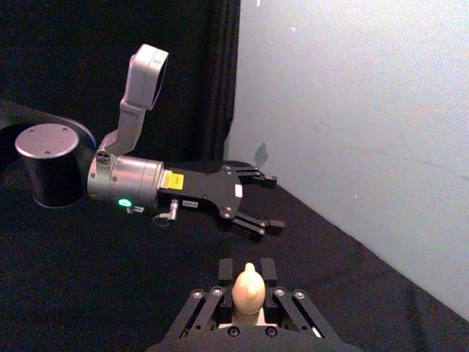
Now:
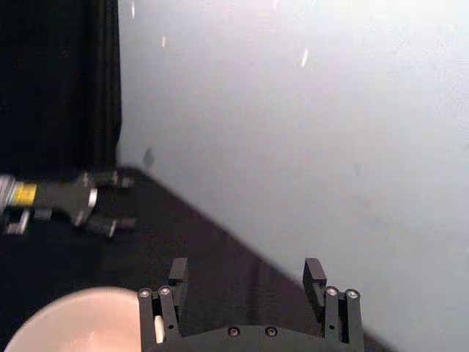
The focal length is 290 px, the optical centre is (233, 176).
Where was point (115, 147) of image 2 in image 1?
[224, 142]
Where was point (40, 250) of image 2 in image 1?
[171, 239]
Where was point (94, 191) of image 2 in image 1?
[242, 182]
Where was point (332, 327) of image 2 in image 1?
on the gripper
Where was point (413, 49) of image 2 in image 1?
out of view
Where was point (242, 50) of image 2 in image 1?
[408, 25]
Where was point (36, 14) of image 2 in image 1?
[167, 12]
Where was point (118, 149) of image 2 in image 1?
[226, 145]
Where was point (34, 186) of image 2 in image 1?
[182, 175]
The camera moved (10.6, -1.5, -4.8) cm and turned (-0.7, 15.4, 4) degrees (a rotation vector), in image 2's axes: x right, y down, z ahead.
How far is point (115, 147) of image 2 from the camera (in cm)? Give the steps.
In image 1: (224, 142)
Lens distortion: small
Corrected for the turn = (224, 142) rotated by (0.7, -15.4, -4) degrees = (141, 140)
Shift in x = 141 - 115 = 26 px
Pixels from centre = 141 - 233 = -92 px
Depth = (focal length * move right - pixels from centre * move ahead) / shift = (290 * 10.6 - (-92) * (-4.8)) / 26 = (3074 - 441.6) / 26 = 2632.4 / 26 = 101.2 cm
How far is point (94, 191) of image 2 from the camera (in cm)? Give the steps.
In image 1: (242, 182)
Lens distortion: small
Corrected for the turn = (242, 182) rotated by (0.7, -15.4, -4) degrees = (163, 181)
Shift in x = 163 - 94 = 69 px
Pixels from centre = 163 - 233 = -70 px
Depth = (focal length * move right - pixels from centre * move ahead) / shift = (290 * 10.6 - (-70) * (-4.8)) / 69 = (3074 - 336) / 69 = 2738 / 69 = 39.7 cm
